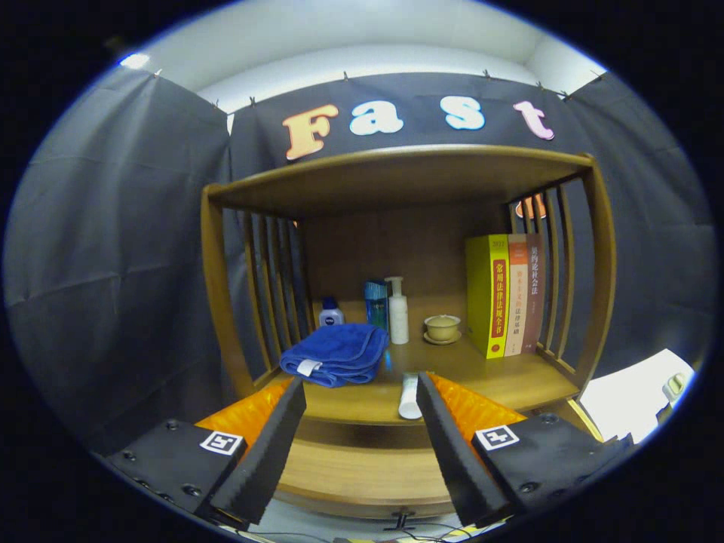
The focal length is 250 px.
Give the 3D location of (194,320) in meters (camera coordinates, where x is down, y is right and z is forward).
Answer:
(0.188, -0.588, 0.706)

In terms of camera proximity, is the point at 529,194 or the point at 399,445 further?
the point at 529,194

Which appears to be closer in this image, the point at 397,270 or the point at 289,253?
the point at 289,253

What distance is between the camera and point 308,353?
1.400ft

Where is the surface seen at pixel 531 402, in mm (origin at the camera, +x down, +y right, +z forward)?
(217, 251, 247)

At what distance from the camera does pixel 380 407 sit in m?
0.315

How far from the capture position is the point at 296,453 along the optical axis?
30.4 centimetres

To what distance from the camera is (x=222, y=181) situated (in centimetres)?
94.8

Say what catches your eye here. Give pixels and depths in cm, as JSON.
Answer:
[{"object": "counter", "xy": [512, 381], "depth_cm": 32.3}, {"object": "white tube", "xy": [408, 396], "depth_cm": 29.5}]

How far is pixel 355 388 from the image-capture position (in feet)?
1.240

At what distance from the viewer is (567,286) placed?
0.308 meters

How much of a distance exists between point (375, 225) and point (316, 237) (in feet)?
0.532

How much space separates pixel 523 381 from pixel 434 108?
1243 mm

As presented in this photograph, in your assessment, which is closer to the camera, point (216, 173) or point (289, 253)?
point (289, 253)

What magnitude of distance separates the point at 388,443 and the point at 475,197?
59.8cm

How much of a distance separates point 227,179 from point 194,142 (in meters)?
0.293

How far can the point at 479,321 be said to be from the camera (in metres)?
0.493

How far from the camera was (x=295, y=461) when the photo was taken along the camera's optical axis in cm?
28.2
